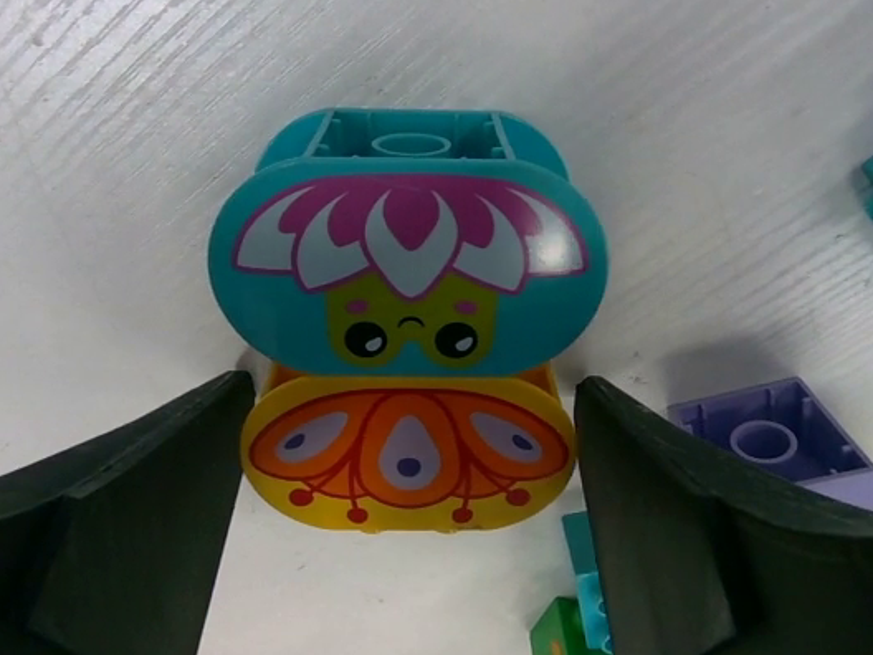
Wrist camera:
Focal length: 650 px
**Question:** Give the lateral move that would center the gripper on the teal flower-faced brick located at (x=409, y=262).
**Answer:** right by 0.2 cm

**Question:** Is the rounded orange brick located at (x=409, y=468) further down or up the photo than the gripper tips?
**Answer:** down

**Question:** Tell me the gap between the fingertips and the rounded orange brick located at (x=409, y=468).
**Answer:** 3.1 cm

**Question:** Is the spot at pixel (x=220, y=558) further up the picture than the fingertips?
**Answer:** no

